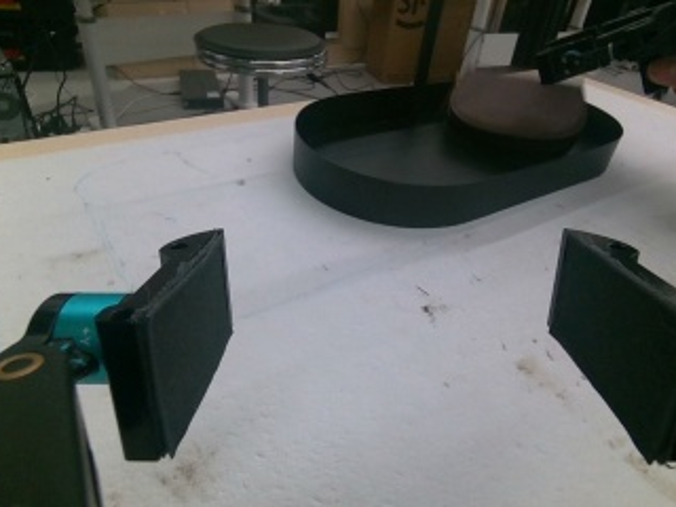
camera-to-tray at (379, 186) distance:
265 mm
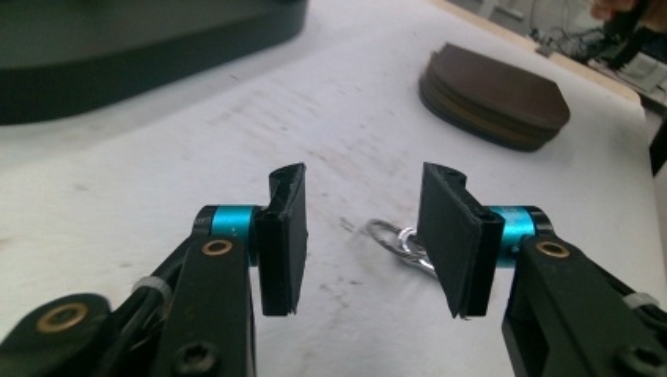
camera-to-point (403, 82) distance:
282 mm
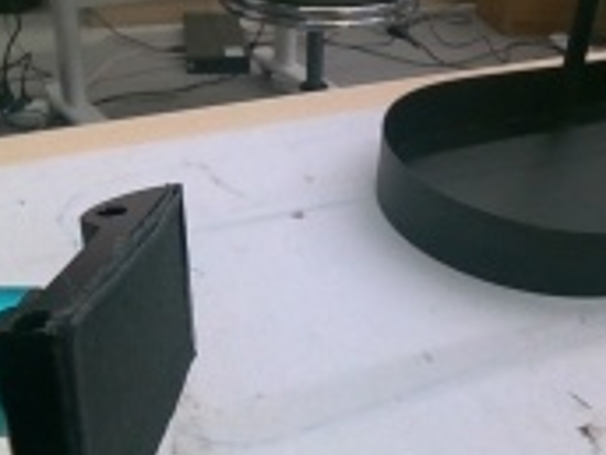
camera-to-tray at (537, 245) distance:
281 mm
